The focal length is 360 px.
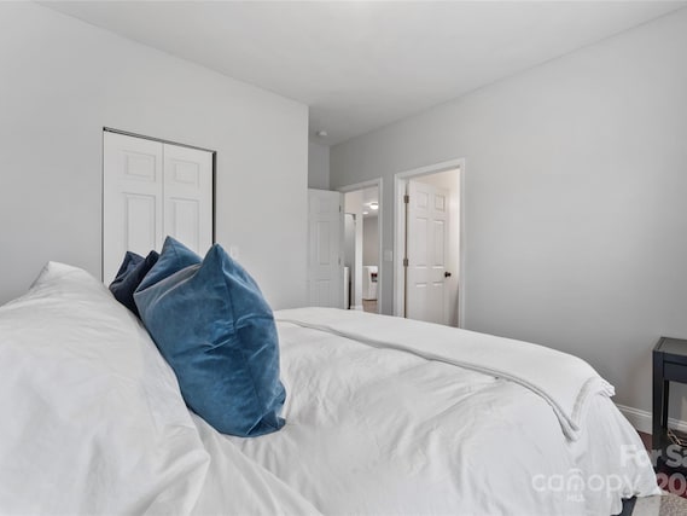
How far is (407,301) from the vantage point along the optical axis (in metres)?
4.13

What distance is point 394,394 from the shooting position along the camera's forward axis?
3.24 ft

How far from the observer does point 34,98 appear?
2.33m

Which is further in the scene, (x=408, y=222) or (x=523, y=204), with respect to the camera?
(x=408, y=222)

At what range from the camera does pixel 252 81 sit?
10.7 ft

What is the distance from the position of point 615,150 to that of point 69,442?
3.16 metres

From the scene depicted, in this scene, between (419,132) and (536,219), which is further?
(419,132)

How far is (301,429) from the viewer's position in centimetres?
86

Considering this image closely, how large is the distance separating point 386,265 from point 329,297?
0.92 metres

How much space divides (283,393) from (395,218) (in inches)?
131

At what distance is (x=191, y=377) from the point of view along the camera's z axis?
2.73 ft

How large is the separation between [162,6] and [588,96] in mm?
3017

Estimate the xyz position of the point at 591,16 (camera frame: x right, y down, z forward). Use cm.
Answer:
(163, -158, 226)

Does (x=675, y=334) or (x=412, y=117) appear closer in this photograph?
(x=675, y=334)

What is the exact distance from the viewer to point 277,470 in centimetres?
71

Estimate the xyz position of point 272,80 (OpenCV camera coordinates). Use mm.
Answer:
(-634, -1595, 3231)

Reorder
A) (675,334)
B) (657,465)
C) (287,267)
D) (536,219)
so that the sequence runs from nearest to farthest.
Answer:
1. (657,465)
2. (675,334)
3. (536,219)
4. (287,267)

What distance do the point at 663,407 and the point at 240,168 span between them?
3.46 m

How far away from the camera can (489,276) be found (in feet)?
10.5

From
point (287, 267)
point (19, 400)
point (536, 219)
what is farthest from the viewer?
point (287, 267)

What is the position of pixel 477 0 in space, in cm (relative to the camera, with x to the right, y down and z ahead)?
(83, -159, 216)

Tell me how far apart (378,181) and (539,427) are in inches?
145

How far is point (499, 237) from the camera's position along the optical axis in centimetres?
313
